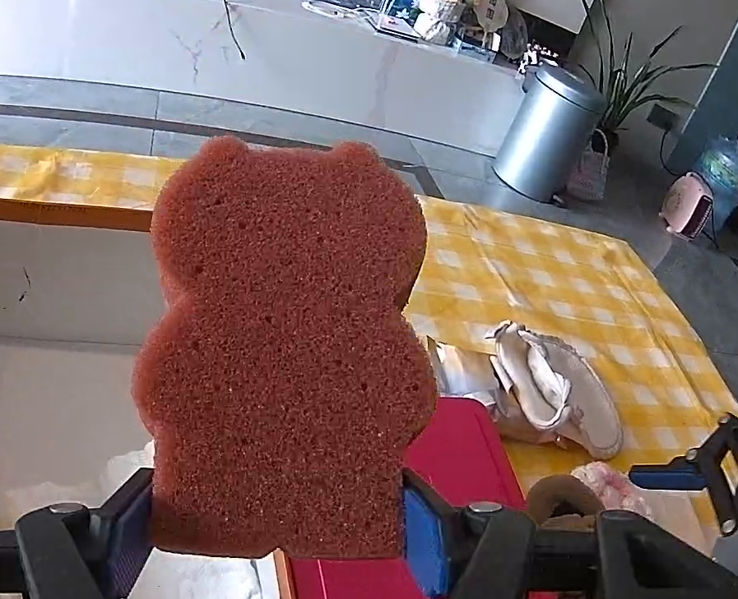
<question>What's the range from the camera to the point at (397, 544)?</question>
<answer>121 mm.</answer>
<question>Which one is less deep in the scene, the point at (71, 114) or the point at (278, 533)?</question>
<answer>The point at (278, 533).</answer>
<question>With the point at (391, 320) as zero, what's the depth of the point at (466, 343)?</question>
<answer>413 mm.</answer>
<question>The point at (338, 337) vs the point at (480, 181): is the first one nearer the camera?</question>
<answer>Yes.</answer>
